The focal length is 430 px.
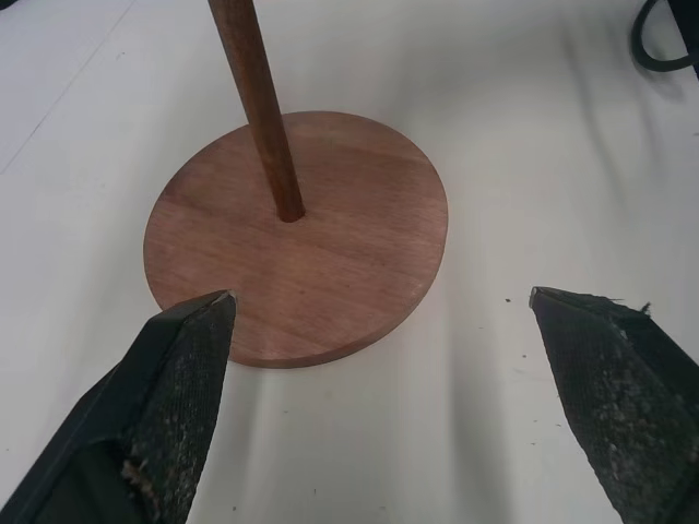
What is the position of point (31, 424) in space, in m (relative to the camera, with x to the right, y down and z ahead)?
(-0.135, 0.068, 0.180)

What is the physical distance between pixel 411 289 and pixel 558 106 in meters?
0.14

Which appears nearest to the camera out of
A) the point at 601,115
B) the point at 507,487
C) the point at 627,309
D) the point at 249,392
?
the point at 627,309

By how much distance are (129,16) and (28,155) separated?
6.10 inches

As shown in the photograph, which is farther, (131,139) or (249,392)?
(131,139)

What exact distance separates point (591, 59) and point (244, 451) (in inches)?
10.88

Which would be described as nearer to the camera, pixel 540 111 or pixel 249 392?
pixel 249 392

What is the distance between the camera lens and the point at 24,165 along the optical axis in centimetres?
27.1

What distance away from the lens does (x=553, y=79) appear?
243mm

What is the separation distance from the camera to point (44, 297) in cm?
21.4

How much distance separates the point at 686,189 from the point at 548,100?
0.08 metres

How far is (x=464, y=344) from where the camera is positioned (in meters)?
0.17

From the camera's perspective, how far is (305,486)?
0.15 metres

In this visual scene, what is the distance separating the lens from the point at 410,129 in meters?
0.24

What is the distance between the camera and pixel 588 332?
0.260ft

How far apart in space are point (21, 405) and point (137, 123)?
0.18 meters

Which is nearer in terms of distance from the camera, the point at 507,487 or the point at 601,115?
the point at 507,487

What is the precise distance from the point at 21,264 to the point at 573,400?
26.3 cm

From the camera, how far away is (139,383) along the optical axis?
0.06 meters

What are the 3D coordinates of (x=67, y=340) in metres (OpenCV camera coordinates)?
(-0.131, 0.036, 0.199)

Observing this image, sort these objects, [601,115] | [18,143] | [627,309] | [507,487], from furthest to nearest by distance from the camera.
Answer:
[18,143], [601,115], [507,487], [627,309]

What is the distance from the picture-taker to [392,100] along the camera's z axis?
250 millimetres

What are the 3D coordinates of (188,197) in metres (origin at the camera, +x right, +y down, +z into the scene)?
(-0.083, -0.034, 0.221)
